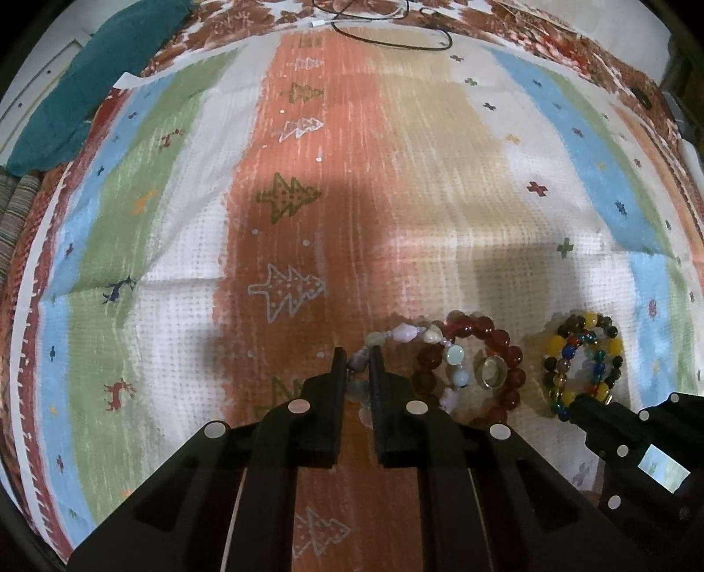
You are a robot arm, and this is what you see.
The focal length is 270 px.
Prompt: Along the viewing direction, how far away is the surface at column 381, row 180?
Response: ~17.5 cm

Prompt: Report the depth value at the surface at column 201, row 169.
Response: ~18.0 cm

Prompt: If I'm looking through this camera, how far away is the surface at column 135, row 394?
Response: ~12.7 cm

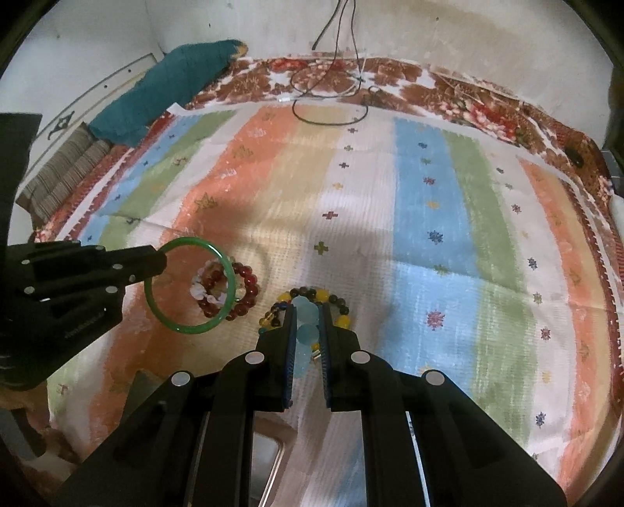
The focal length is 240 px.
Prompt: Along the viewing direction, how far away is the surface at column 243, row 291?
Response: ~26.8 cm

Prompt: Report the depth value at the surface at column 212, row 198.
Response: ~34.9 cm

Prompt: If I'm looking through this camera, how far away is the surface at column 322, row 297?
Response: ~25.4 cm

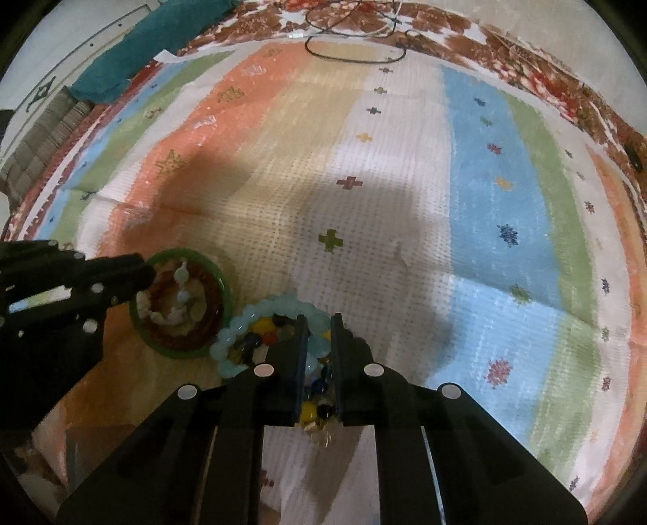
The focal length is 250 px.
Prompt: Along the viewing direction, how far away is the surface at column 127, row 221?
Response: ~19.1 cm

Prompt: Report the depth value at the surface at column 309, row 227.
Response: ~17.5 cm

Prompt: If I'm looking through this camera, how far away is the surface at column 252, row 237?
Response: ~17.8 cm

